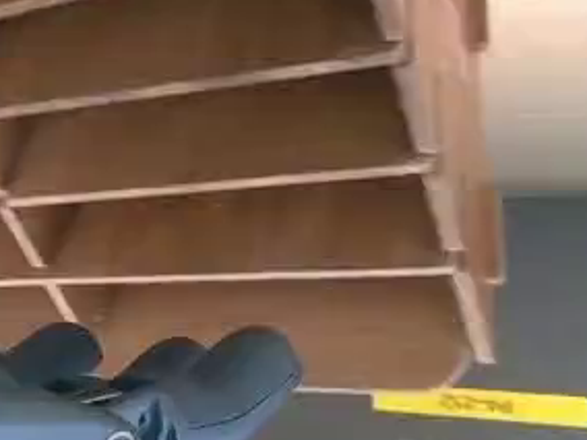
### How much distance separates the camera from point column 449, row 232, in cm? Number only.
18.4

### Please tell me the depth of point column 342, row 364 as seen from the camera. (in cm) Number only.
21.4

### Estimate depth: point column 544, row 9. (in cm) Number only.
30.0

